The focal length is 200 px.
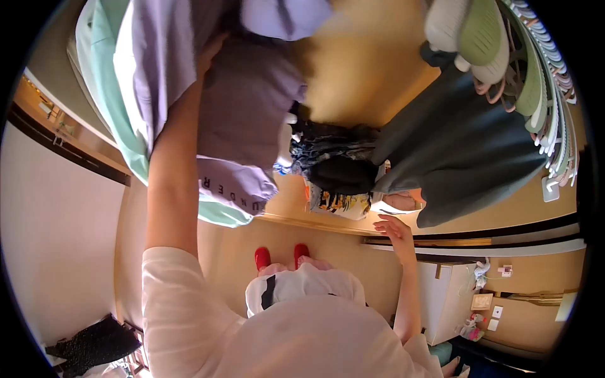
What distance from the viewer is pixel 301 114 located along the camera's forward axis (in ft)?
2.941

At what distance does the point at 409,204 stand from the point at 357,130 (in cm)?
45.0

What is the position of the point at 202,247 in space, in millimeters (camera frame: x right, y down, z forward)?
(-626, 363, 1184)

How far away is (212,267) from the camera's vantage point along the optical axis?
3.811 feet

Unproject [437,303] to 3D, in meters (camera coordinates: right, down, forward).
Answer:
(0.911, 0.701, 0.845)

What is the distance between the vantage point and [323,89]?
2.449 feet

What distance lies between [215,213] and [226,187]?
0.516ft

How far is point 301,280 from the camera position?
47.1 cm

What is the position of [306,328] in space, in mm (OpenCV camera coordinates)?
(17, 195, 234)

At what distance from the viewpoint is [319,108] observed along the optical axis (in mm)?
856

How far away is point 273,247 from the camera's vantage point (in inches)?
56.31

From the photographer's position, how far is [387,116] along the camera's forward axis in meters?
0.773

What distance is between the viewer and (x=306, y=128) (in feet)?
2.970

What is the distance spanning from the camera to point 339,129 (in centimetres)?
94.4
